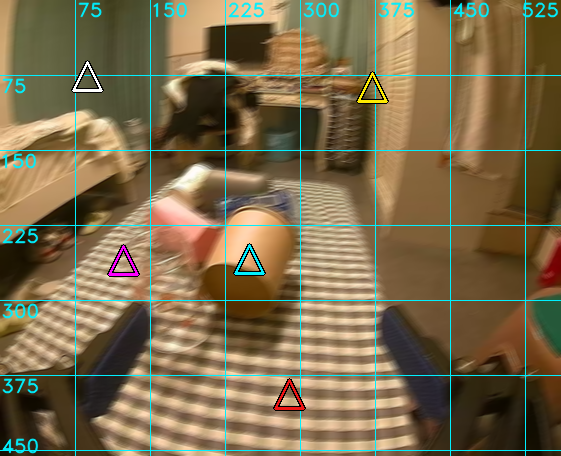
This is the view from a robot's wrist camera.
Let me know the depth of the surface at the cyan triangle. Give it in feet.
0.8
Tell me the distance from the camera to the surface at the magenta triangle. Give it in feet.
1.1
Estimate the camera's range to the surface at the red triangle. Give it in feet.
0.6
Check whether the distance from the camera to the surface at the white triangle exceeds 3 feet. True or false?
True
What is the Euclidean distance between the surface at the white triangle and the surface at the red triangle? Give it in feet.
12.5
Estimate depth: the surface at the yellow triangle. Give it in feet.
7.3
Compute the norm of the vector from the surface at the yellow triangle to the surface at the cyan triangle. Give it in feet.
8.5
